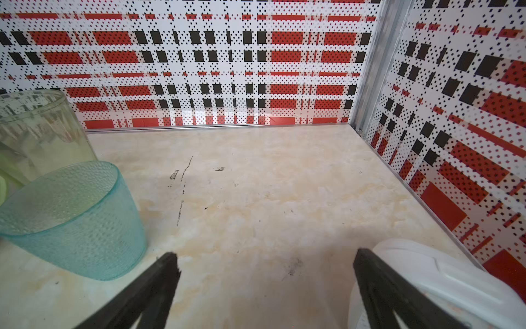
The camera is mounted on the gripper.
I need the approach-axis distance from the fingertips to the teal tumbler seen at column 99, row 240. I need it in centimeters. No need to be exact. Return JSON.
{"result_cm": 5}
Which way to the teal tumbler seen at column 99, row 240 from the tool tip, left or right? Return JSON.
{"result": "left"}
